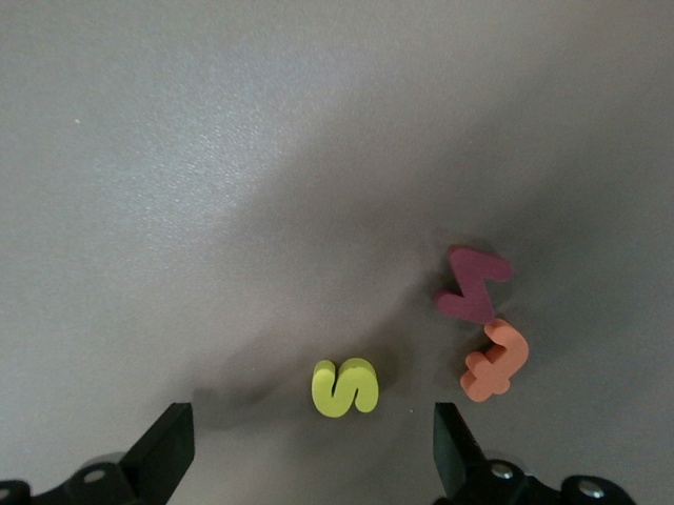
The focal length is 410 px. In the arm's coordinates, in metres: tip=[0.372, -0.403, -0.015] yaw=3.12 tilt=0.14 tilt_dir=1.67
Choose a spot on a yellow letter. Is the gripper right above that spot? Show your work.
Yellow letter: pixel (333, 399)
Spot straight below the gripper: (314, 411)
Gap right in the picture: about 0.008 m
Gap up in the picture: about 0.013 m
Picture right, in the arm's axes = (cos(yaw), sin(yaw)) = (cos(3.12), sin(3.12)) = (-1.000, 0.022)
Picture up, in the arm's axes = (-sin(yaw), cos(yaw)) = (-0.022, -1.000)
Move = gap right * picture right + gap up * picture up = 0.008 * (-1.000, 0.022) + 0.013 * (-0.022, -1.000) = (-0.008, -0.013) m
Goal = tip + move = (0.372, -0.403) + (-0.008, -0.013) = (0.364, -0.416) m
Length of the move = sqrt((-0.008)^2 + (-0.013)^2) = 0.015 m
Lined up (within 0.02 m)? 0.015 < 0.02, so yes
